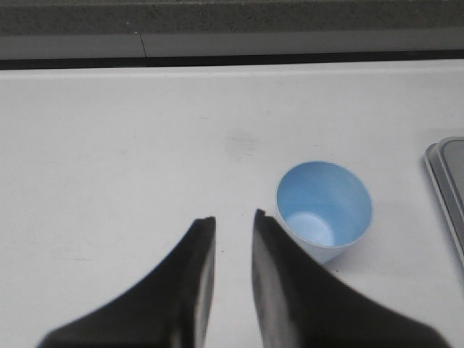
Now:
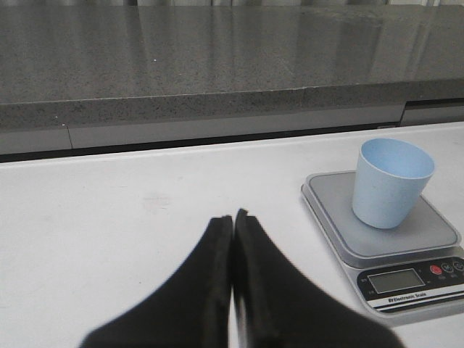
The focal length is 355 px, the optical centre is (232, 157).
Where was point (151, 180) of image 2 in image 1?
[235, 112]
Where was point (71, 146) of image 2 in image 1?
[144, 54]
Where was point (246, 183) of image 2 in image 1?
[351, 130]
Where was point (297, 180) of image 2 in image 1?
[420, 132]
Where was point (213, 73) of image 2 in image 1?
out of view
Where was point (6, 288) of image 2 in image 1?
[87, 237]
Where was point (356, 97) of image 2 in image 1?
out of view
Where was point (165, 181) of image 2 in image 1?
[251, 116]
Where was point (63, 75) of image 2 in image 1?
out of view
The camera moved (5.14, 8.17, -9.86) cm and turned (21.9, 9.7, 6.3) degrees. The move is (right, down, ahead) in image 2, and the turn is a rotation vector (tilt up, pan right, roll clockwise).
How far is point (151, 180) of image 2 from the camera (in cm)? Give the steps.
In image 1: (235, 112)
Lens distortion: small
Corrected for the turn = (235, 112) rotated by (-21.9, -9.7, -6.3) degrees = (176, 254)
Parallax in y = 254 - 180 = 74 px
Pixels from centre = 254 - 157 = 97 px
Depth = (focal length · move down - pixels from centre · move ahead) / parallax = (355 · 8.17 - 97 · (-9.86)) / 74 = (2900.35 - (-956.42)) / 74 = 3856.77 / 74 = 52.1 cm
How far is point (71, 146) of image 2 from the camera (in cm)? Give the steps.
In image 1: (144, 54)
Lens distortion: small
Corrected for the turn = (144, 54) rotated by (-21.9, -9.7, -6.3) degrees = (76, 205)
Parallax in y = 205 - 146 = 59 px
Pixels from centre = 205 - 157 = 48 px
Depth = (focal length · move down - pixels from centre · move ahead) / parallax = (355 · 8.17 - 48 · (-9.86)) / 59 = (2900.35 - (-473.28)) / 59 = 3373.63 / 59 = 57.2 cm
